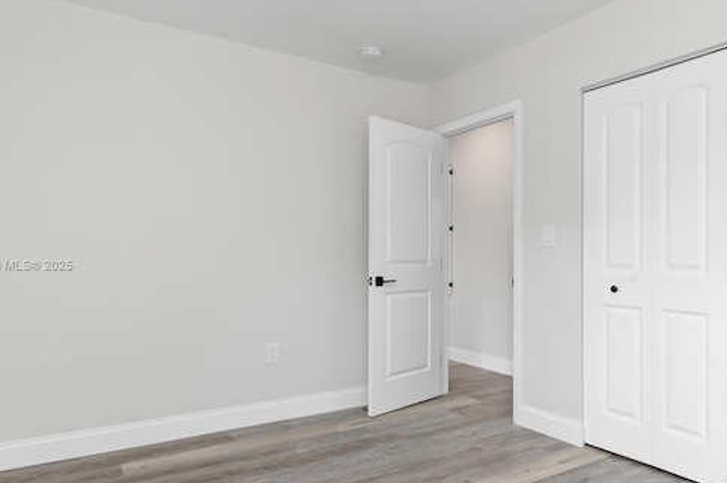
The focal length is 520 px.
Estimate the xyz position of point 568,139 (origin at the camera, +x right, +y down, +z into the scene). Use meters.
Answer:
(1.21, -0.60, 3.10)

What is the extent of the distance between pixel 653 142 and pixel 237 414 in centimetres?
287

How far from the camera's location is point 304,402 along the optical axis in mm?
3518

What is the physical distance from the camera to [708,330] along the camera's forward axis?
2.42 m

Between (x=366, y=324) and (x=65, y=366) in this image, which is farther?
(x=366, y=324)

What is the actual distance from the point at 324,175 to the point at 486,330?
2.37 m

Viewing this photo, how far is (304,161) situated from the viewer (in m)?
3.61

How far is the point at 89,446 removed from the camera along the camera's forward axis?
9.16 feet

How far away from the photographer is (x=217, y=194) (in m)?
3.27

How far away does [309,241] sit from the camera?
142 inches

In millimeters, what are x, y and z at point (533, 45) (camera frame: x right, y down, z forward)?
(1070, -1227, 3315)

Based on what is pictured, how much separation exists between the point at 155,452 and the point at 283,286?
49.6 inches

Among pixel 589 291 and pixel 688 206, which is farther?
pixel 589 291

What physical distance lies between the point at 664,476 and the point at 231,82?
130 inches

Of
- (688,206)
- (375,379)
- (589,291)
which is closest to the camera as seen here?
(688,206)

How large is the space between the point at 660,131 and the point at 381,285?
1856mm

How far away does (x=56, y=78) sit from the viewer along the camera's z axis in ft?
9.22

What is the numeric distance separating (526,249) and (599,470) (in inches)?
53.1

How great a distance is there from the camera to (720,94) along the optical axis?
242 cm

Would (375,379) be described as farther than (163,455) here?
Yes

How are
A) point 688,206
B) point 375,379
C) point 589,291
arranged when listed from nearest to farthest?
point 688,206 → point 589,291 → point 375,379

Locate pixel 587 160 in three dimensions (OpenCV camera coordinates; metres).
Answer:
(1.29, -0.46, 2.99)

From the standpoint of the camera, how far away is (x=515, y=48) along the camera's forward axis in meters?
3.43
